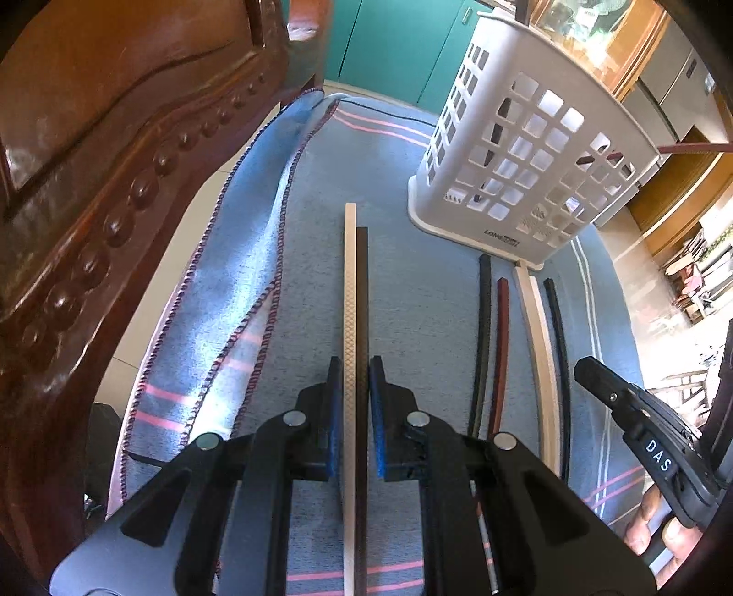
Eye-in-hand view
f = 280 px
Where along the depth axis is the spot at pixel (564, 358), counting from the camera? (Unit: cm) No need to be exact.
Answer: 18 cm
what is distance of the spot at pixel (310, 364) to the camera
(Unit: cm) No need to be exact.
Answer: 14 cm
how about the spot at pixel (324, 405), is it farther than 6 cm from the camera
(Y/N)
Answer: Y
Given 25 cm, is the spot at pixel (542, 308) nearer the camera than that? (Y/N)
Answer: Y
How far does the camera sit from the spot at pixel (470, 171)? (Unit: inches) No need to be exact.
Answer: 6 in
